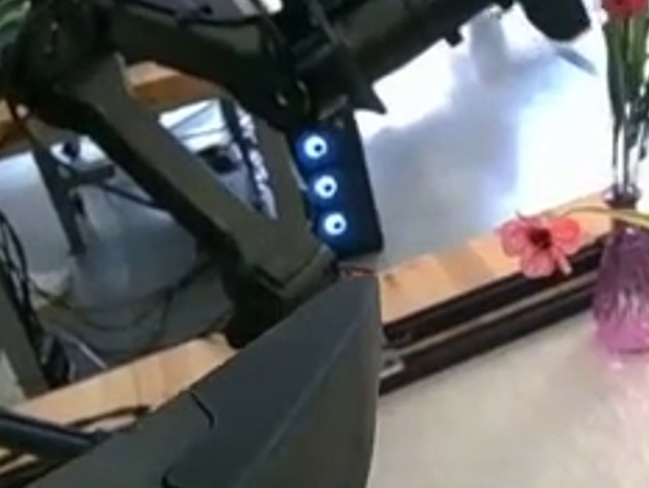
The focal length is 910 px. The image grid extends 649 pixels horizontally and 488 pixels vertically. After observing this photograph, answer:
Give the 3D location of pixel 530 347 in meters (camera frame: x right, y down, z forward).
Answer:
(0.190, 0.095, 0.821)

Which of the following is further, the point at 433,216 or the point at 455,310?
the point at 433,216

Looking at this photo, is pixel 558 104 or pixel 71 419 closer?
pixel 71 419

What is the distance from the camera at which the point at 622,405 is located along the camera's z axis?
2.396 feet

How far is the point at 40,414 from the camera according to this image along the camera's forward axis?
913 mm

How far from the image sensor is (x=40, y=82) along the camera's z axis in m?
0.73

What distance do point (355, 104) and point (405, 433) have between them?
0.31m

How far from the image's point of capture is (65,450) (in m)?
0.75

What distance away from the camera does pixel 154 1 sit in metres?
0.68

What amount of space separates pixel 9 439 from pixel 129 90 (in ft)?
0.91

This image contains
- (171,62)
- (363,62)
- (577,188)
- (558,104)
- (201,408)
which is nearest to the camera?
(201,408)

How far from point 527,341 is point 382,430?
0.16 meters

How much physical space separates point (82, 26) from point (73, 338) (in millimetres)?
1444

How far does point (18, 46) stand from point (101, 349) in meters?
1.55

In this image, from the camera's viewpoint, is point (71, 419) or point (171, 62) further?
point (71, 419)

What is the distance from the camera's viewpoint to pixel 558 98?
323.6 centimetres

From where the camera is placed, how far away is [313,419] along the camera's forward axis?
75mm

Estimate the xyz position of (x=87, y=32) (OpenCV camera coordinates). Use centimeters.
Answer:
(-17.2, -15.8, 69.9)

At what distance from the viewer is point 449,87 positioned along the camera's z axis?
11.635 feet

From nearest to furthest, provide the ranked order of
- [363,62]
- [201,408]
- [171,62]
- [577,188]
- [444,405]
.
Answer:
[201,408] → [363,62] → [171,62] → [444,405] → [577,188]

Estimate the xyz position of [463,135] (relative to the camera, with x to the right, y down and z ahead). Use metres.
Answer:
(0.496, -0.385, 3.163)

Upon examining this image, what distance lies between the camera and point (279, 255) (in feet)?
2.45

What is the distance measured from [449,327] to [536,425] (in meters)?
0.15
